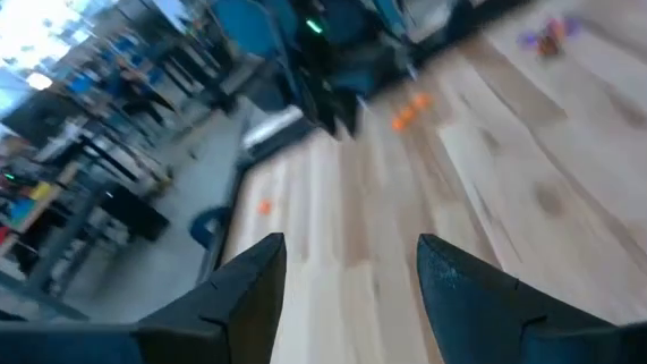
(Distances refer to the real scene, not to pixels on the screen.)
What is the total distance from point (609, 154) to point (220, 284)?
15.96 inches

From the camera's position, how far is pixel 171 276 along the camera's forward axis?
108.35 inches

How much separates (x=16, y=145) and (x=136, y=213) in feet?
5.471

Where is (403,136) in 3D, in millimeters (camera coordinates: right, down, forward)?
(124, -70, 568)

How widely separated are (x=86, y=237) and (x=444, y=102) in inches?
165.43

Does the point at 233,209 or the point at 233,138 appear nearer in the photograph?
the point at 233,209

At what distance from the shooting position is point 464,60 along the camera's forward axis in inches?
24.02

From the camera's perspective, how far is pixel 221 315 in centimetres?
6.0

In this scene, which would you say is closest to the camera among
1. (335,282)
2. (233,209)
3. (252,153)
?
(335,282)

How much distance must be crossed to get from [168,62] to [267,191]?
5.044 metres

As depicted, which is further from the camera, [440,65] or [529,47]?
[440,65]

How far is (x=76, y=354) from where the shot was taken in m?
0.035

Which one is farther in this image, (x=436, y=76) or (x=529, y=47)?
(x=436, y=76)

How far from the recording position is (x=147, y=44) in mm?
4888

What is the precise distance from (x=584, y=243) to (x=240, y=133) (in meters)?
3.896

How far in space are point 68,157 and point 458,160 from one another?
181.27 inches

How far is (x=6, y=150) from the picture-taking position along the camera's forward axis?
12.181 feet

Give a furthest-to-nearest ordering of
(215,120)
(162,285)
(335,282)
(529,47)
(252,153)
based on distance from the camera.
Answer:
(215,120)
(162,285)
(252,153)
(529,47)
(335,282)

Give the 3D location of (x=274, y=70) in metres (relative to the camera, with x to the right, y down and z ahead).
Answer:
(-0.046, -0.104, 0.345)

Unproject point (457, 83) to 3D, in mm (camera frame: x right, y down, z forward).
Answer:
(210, -155, 578)

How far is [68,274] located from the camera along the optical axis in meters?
3.464

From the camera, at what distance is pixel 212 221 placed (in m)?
0.718

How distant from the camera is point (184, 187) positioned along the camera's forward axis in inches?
153.72
